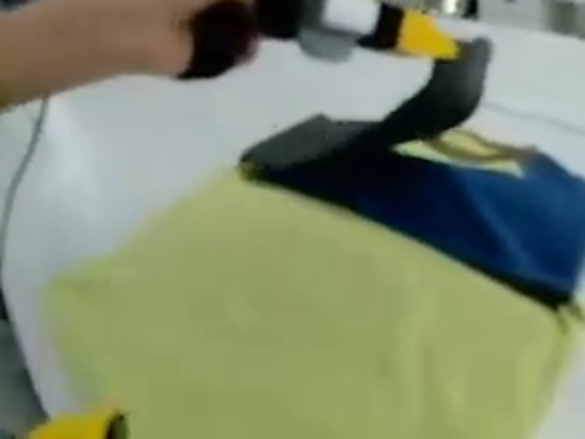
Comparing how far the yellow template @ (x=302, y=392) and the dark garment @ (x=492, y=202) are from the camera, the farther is the dark garment.
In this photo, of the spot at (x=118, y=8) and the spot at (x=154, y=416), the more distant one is the spot at (x=154, y=416).
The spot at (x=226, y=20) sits twenty-one centimetres from the camera.
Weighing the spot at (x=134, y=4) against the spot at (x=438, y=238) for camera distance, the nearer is the spot at (x=134, y=4).
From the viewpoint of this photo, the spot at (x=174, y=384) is twenty-four centimetres away.
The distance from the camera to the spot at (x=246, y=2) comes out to twenty centimetres.
